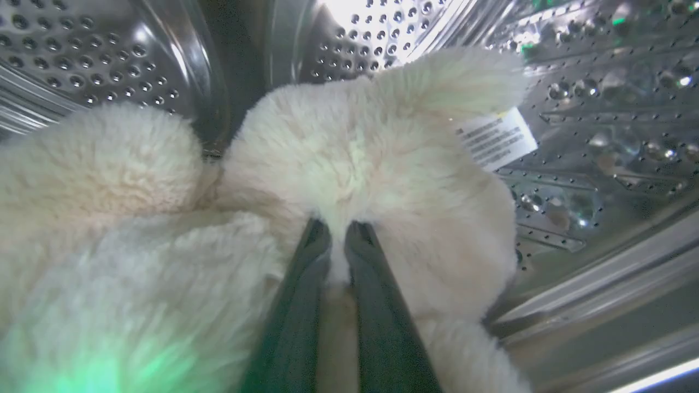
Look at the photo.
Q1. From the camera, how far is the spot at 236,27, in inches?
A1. 9

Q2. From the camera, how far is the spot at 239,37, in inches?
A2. 10

